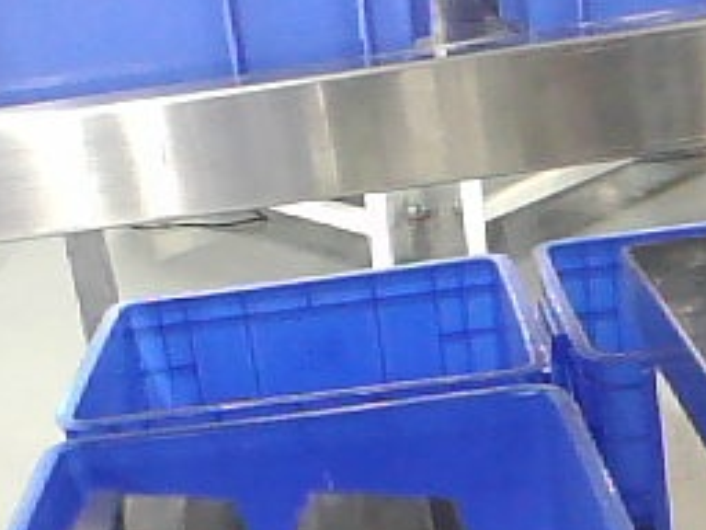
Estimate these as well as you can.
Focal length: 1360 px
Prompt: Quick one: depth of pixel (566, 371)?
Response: 122.5 cm

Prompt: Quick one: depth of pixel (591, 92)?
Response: 63.5 cm

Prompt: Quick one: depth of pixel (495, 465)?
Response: 112.9 cm

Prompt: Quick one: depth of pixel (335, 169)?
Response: 64.3 cm

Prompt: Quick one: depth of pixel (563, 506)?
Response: 109.0 cm

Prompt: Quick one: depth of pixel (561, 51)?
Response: 62.8 cm

